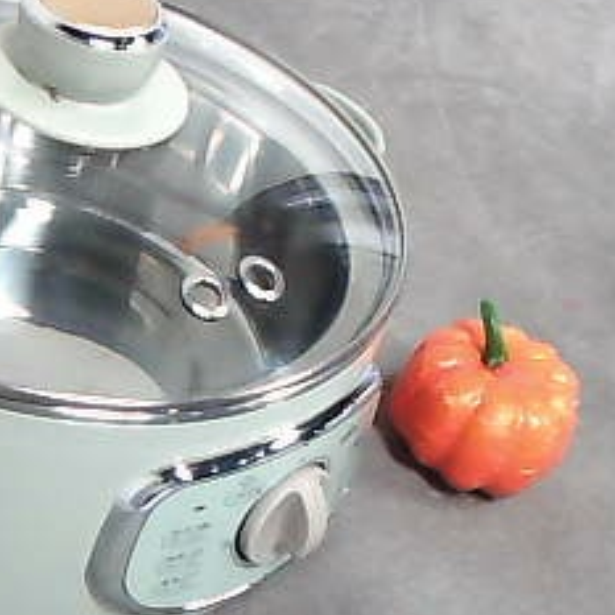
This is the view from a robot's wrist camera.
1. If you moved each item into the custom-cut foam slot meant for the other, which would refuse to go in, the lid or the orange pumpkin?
The lid
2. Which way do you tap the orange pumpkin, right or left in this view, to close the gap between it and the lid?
Left
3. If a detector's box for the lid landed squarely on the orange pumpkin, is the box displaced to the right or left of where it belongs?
Right
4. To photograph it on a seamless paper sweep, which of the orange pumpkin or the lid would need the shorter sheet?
The orange pumpkin
